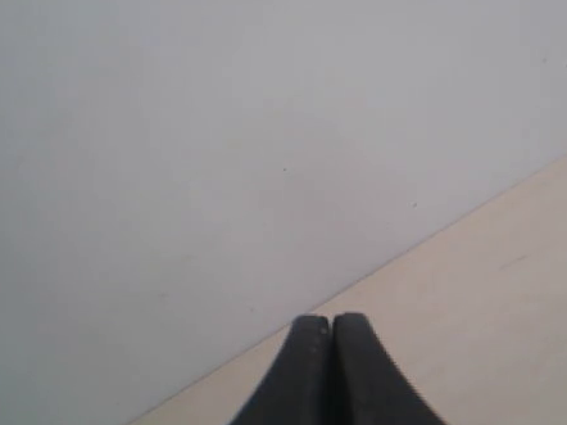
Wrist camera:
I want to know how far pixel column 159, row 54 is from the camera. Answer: 64.3 cm, roughly.
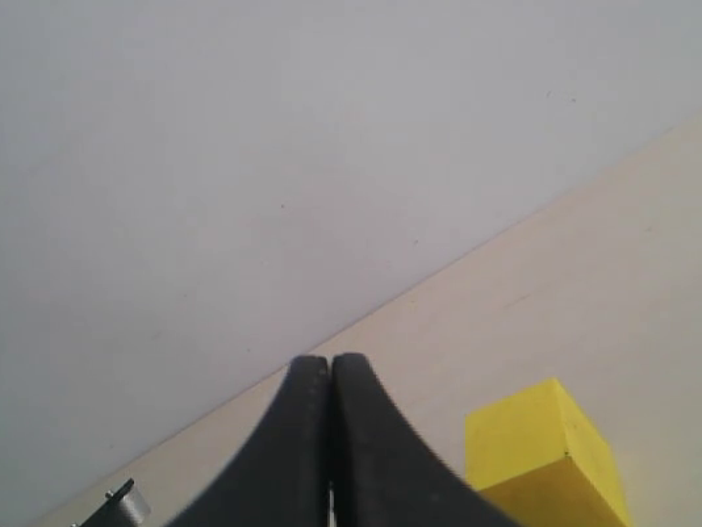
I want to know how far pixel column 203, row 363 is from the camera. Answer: 76.7 cm, roughly.
